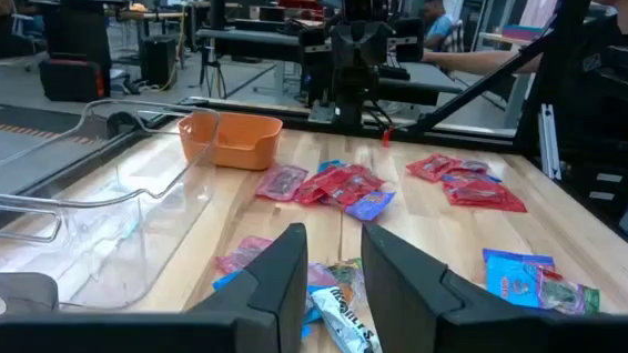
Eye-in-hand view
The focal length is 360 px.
[request] What's the depth of the spot at pixel (58, 171) in this frame?
[reply] 45.7cm
[request] Not the pixel distance, the real one: how far is the spot at pixel (189, 104) from the spot at pixel (429, 236)?
[reply] 60.1cm
[request] the spot at pixel (563, 285) further from lens than the spot at pixel (47, 117)
[reply] no
[request] Between the spot at pixel (429, 236) and the spot at pixel (189, 104), how much farther out is the latter?
[reply] 36.2cm
[request] From the camera, how far is the spot at pixel (257, 270)?
[reply] 7.3cm
[request] What's the depth to the spot at pixel (71, 283)?
[reply] 30.8cm
[request] Measure the spot at pixel (257, 270) to the spot at pixel (563, 285), straight line.
[reply] 37.5cm
